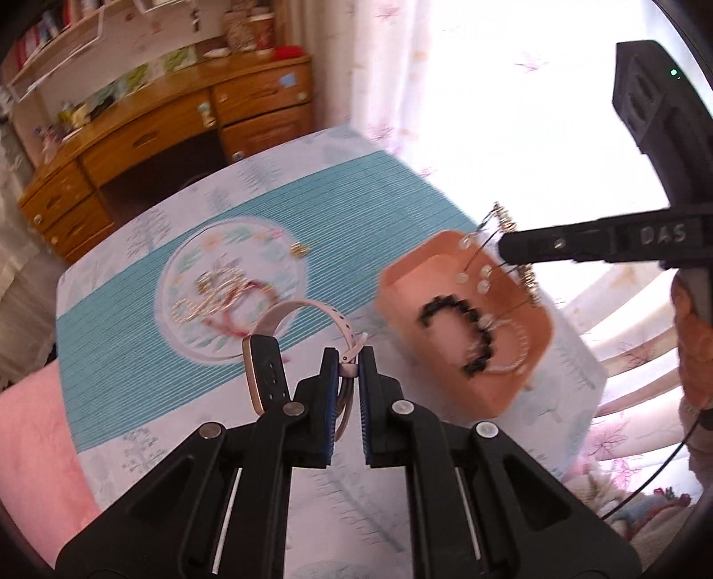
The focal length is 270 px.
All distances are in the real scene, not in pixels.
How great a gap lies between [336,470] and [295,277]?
0.21 meters

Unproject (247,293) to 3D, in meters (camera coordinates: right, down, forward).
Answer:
(-0.115, 0.015, 0.291)

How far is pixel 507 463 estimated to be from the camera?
0.164 feet

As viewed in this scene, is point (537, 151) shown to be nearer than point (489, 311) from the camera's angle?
No

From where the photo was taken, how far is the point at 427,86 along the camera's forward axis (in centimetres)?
41.2

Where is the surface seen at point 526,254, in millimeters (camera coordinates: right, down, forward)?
(84, -12, 110)

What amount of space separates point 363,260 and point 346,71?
0.58 metres

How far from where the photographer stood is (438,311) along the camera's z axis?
0.920ft

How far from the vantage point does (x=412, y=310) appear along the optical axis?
0.924 feet

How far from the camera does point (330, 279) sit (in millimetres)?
304

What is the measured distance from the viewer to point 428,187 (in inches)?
15.53

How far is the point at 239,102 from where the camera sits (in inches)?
26.82

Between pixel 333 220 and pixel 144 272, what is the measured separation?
0.28 metres

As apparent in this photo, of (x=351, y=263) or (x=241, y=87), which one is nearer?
(x=351, y=263)

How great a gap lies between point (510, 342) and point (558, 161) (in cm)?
28.3

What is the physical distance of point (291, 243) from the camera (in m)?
0.33

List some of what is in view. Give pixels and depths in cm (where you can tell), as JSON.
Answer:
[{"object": "black bead bracelet", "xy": [459, 330]}, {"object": "pink smartwatch", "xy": [268, 379], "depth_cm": 12.4}]

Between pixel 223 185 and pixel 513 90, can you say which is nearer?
pixel 513 90
